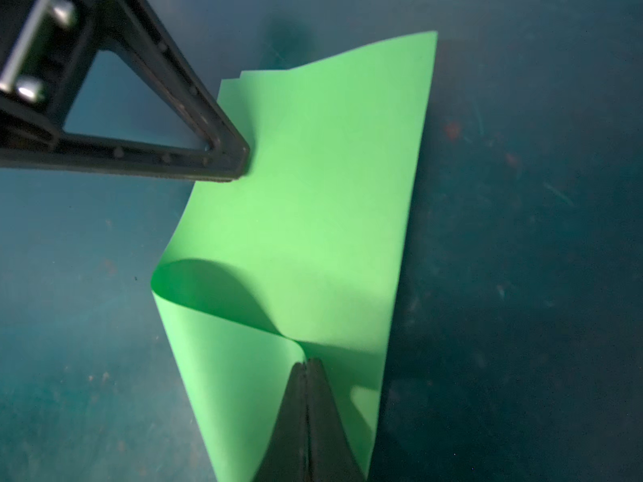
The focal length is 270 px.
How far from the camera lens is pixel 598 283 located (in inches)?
3.20

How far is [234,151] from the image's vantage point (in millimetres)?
108

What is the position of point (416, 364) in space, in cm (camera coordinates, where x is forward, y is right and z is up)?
(9.3, 3.0, -3.7)

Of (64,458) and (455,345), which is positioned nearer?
(455,345)

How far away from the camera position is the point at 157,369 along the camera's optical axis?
126mm

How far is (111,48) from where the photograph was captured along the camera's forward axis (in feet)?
0.262

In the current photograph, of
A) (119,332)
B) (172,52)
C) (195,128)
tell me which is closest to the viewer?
(172,52)

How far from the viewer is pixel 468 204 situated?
0.303 feet

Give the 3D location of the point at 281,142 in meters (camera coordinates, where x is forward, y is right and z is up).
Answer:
(0.112, -0.017, 0.040)

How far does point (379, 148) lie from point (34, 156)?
0.100m

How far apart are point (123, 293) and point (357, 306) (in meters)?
0.126

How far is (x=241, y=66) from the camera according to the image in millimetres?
128

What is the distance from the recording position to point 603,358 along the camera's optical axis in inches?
3.14

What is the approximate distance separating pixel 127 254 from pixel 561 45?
0.655 ft

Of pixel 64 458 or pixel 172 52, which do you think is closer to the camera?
pixel 172 52

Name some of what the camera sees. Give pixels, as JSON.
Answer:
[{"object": "curl", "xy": [205, 292]}]

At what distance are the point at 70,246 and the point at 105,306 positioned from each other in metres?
0.051

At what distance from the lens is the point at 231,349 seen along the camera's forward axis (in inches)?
4.23
